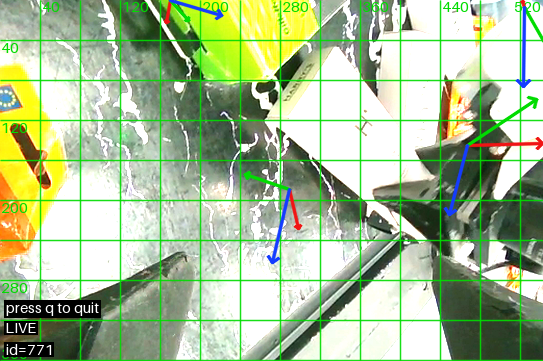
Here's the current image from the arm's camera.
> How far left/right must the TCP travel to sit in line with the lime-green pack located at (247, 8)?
left by 3.1 centimetres
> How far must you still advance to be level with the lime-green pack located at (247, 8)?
~10.1 centimetres
